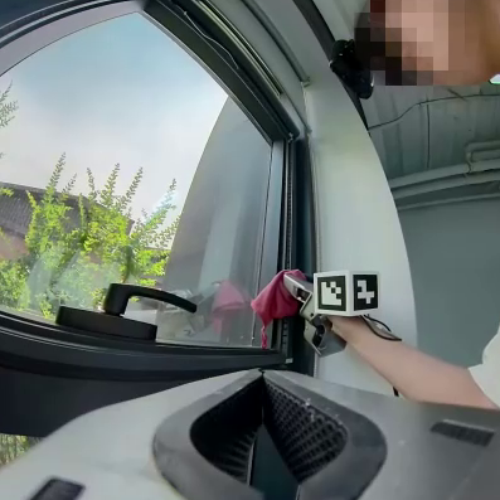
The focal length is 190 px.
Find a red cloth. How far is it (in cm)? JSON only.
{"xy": [275, 304], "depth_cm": 41.5}
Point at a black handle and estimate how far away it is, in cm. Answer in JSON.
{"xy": [117, 296], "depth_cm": 18.9}
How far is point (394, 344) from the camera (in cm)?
24.1
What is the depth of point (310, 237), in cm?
50.2
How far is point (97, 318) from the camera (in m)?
0.164
